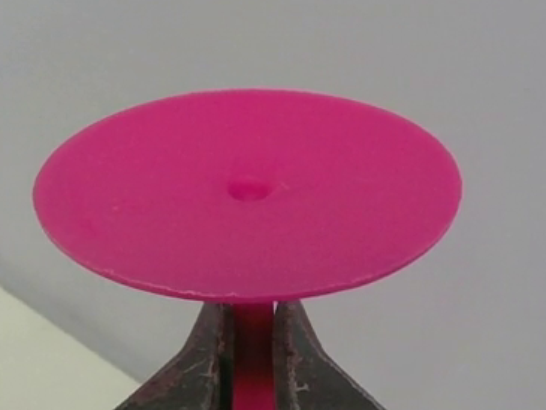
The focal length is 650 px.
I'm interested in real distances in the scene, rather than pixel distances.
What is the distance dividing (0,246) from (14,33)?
9.15 inches

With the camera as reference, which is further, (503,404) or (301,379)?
(503,404)

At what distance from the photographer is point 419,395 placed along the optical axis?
18.28 inches

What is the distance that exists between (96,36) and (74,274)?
0.788 ft

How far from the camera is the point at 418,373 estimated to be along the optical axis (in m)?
0.456

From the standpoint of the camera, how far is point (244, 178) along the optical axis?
0.115 meters

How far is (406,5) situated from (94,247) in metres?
0.294

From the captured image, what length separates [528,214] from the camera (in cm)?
36.7

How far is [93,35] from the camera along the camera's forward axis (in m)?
0.470

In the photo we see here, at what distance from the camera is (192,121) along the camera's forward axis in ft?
0.431

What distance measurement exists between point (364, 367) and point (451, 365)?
0.068 m

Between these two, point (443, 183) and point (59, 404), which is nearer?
point (443, 183)

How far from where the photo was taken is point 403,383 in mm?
467

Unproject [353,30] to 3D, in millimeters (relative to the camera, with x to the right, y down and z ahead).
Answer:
(46, -99, 372)

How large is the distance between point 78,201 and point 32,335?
0.559 meters

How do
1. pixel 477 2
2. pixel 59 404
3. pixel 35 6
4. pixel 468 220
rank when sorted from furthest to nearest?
pixel 59 404, pixel 35 6, pixel 468 220, pixel 477 2

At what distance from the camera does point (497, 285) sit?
39.6 centimetres

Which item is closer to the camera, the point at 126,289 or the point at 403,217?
the point at 403,217

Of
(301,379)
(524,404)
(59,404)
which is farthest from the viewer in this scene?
(59,404)

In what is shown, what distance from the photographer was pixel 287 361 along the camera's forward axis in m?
0.104

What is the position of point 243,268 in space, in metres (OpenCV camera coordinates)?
(-0.004, 0.009, 0.095)

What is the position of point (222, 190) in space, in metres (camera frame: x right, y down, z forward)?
(-0.009, -0.002, 0.112)

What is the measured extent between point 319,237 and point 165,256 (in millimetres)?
24
